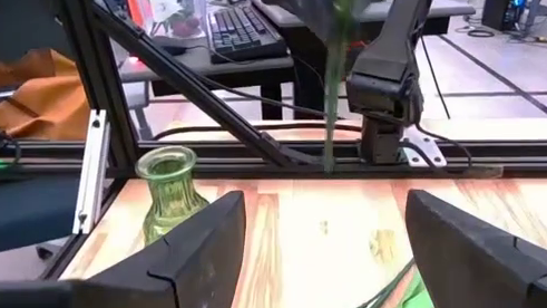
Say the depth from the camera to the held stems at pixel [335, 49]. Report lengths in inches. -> 5.8 inches
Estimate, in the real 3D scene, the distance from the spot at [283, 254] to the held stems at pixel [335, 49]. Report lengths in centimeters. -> 28.7 centimeters
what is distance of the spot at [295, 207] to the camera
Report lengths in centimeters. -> 45.5 centimeters
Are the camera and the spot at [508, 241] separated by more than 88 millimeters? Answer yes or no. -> No
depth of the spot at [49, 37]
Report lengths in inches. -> 43.5 inches
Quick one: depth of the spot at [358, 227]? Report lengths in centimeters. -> 41.7 centimeters
